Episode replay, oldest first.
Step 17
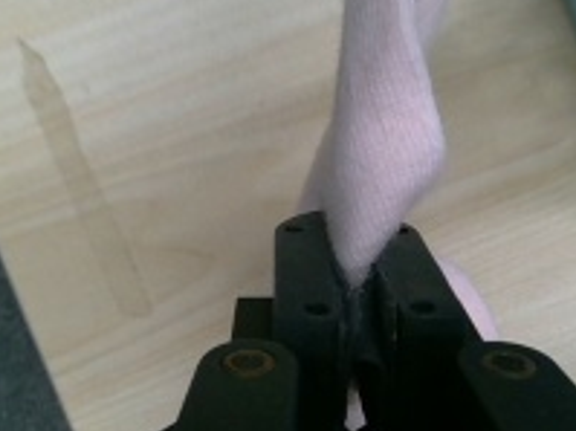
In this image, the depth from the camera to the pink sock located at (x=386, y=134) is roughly 3.7 in.
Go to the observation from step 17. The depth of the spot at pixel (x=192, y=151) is 7.5 in.
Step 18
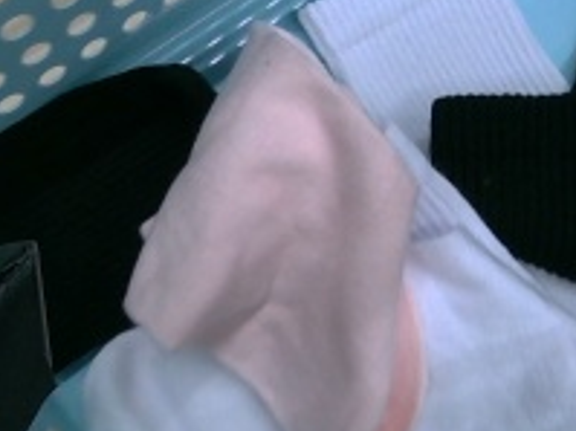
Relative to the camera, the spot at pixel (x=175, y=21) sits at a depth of 8.1 in.
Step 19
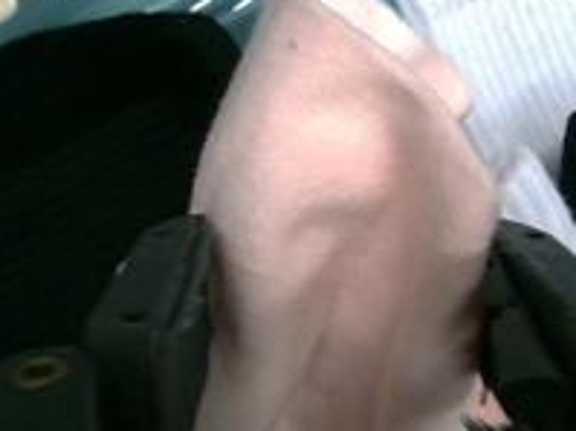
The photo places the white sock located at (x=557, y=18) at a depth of 5.9 in.
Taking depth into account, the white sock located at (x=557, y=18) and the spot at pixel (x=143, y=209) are 4.2 in apart.
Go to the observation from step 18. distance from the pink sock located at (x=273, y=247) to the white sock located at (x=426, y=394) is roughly 2.5 in
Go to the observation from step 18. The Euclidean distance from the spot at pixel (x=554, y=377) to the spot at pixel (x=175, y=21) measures 6.3 in.
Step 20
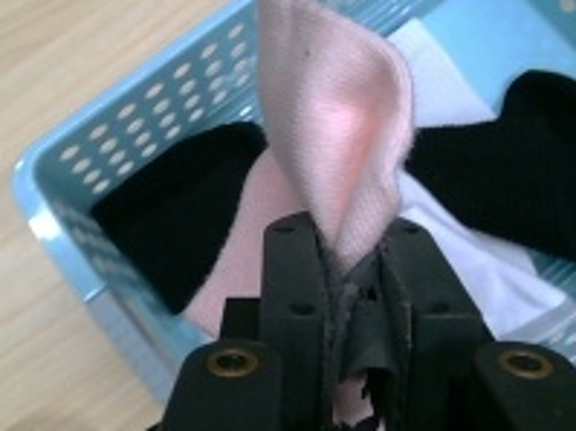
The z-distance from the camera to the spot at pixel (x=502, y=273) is 11.4 in.
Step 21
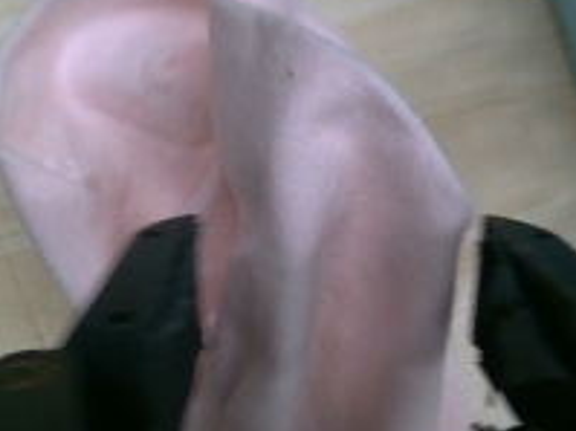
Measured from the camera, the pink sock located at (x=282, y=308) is 4.2 in away.
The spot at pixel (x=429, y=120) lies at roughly 6.4 in from the camera.
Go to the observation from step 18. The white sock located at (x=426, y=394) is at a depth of 7.0 in.
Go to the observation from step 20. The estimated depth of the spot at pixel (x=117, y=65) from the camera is 13.9 in.
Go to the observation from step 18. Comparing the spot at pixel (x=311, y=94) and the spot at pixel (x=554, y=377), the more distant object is the spot at pixel (x=554, y=377).
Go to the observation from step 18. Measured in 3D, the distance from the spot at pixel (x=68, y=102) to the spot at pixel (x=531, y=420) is 6.7 in.
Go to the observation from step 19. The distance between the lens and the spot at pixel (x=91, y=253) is 5.3 in.
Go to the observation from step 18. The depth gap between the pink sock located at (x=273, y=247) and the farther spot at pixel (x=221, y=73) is 2.0 in.
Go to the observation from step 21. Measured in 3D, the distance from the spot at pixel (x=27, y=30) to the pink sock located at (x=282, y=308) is 3.4 in.
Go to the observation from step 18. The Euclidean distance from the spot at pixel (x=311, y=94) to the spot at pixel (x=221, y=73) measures 2.7 in.
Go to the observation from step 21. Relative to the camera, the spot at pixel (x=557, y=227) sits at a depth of 6.6 in.
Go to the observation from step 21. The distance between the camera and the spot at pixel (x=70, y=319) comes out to 6.0 in.
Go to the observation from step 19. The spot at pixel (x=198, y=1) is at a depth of 5.6 in.
